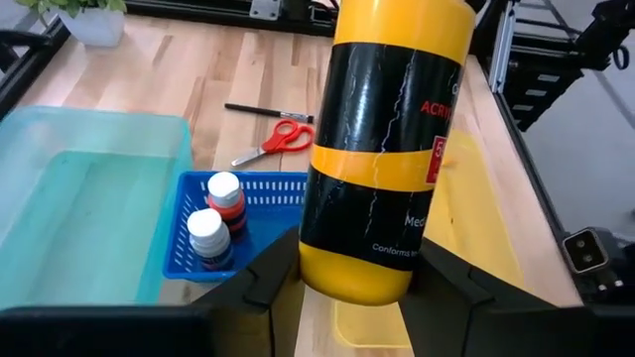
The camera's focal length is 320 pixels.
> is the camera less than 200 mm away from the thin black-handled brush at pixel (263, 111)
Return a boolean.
False
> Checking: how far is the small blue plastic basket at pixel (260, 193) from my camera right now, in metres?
0.371 m
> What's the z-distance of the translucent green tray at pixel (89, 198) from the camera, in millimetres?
368 mm
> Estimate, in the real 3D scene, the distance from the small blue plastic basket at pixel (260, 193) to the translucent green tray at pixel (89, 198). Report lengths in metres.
0.198 m
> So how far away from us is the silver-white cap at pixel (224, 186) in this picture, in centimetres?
28.3 cm
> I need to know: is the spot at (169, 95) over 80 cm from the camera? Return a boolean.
False
